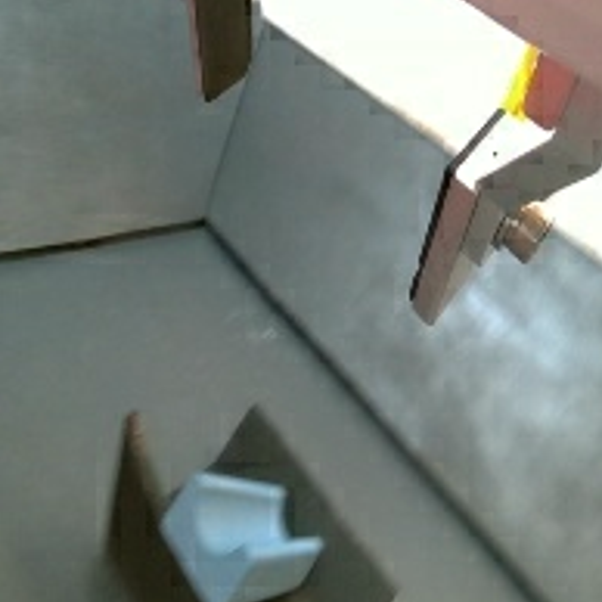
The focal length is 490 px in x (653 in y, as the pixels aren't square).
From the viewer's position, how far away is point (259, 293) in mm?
479

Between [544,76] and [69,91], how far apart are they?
418mm

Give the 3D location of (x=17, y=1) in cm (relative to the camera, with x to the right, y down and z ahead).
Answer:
(-23.5, -18.6, 38.2)

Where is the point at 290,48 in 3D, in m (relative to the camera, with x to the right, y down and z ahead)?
(-0.013, -0.227, 0.570)

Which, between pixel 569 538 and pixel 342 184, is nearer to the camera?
pixel 569 538

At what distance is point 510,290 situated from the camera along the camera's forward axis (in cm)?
42.1

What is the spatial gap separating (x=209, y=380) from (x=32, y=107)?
0.740 feet

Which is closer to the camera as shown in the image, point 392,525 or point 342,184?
point 392,525

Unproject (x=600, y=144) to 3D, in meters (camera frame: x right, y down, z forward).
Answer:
(0.056, -0.022, 0.091)

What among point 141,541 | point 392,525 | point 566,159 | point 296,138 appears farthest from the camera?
point 296,138

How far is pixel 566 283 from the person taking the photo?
1.356 feet

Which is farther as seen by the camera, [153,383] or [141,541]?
[153,383]

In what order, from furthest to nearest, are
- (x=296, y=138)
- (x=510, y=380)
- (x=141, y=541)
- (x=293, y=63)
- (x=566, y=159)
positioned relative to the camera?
1. (x=293, y=63)
2. (x=296, y=138)
3. (x=510, y=380)
4. (x=141, y=541)
5. (x=566, y=159)

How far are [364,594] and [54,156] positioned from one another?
13.67 inches

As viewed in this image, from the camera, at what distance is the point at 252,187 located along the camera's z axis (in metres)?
0.513

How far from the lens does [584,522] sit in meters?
0.356

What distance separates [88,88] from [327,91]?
25.0 cm

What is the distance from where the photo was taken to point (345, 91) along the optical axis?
1.735 ft

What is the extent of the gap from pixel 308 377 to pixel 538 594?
204 mm

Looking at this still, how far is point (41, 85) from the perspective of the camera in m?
0.395

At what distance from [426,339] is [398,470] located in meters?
0.087

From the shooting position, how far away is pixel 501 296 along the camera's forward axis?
420mm

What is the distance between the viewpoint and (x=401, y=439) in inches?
15.76
